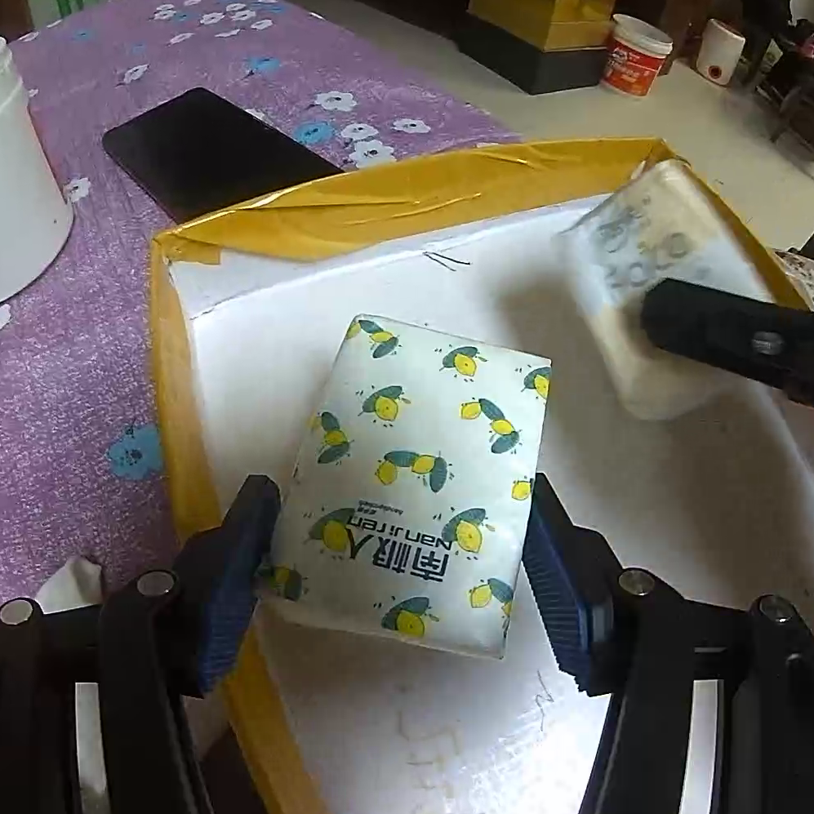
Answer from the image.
**Is the lemon-print tissue pack narrow enough to fit between the fingers when they open to 70 mm?**
Yes.

**The lemon-print tissue pack is the target. Does the yellow-taped foam box at (290,211) need to go farther from the camera or closer to it to reach it? Answer with one word.**
Closer.

**In the photo, does the yellow-taped foam box at (290,211) lie right or left of the lemon-print tissue pack?**
Left.

